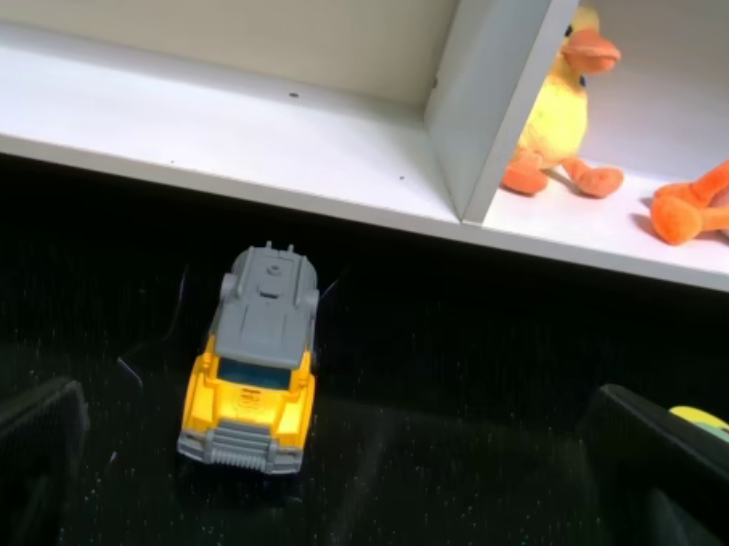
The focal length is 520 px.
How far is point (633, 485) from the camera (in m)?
0.083
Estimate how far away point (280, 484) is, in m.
0.246
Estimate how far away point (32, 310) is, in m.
0.307
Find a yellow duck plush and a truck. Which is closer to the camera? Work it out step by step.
Yellow duck plush: at (551, 137), depth ≈ 34.9 cm
Truck: at (252, 376), depth ≈ 22.4 cm
Depths: 22.4 < 34.9
Answer: truck
